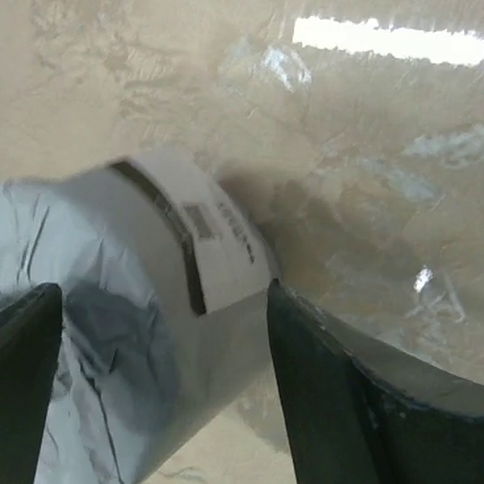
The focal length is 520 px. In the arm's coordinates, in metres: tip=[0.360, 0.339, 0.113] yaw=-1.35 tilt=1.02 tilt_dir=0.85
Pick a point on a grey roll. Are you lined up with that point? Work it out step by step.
Grey roll: pixel (131, 326)
Going straight down, the gripper lands at: (162, 291)
Offset right in the picture ≈ -0.003 m
Offset up in the picture ≈ -0.009 m
Picture right, in the arm's axes = (cos(yaw), sin(yaw)) = (cos(-1.35), sin(-1.35)) = (0.219, -0.976)
Picture up, in the arm's axes = (-sin(yaw), cos(yaw)) = (0.976, 0.219)
Move = offset right × picture right + offset up × picture up = -0.003 × (0.219, -0.976) + (-0.009) × (0.976, 0.219) = (-0.009, 0.001) m
Target = tip + move = (0.360, 0.339) + (-0.009, 0.001) = (0.351, 0.340) m
Distance to move = √((-0.009)² + 0.001²) = 0.009 m
Lined up (within 0.02 m)? 0.009 < 0.02, so yes
